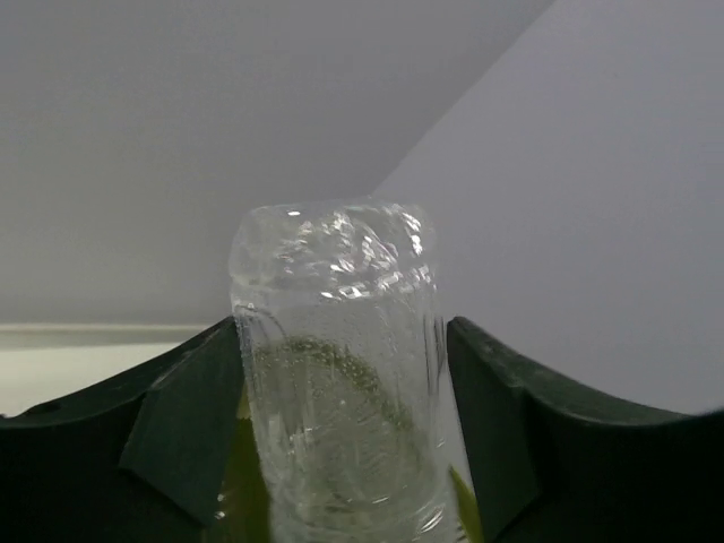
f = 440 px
<question>depth of point <257, 166></question>
<answer>509 mm</answer>
<question>From this vantage point, how far off is point <86, 508>?</question>
<answer>66 mm</answer>
<question>What is the distance between the camera and point <89, 179>?</question>
<answer>417 mm</answer>
<question>What distance is point <626, 191> from the camera at?</question>
<answer>468 mm</answer>
<question>depth of point <60, 215></question>
<answer>433 mm</answer>
